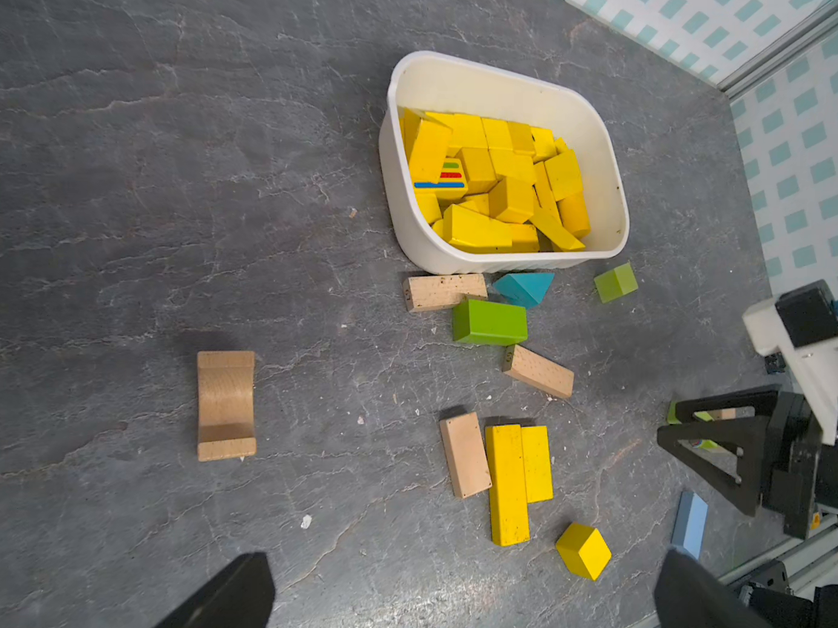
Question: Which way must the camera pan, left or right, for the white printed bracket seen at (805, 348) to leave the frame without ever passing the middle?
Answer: left

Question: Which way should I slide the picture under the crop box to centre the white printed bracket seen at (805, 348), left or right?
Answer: left

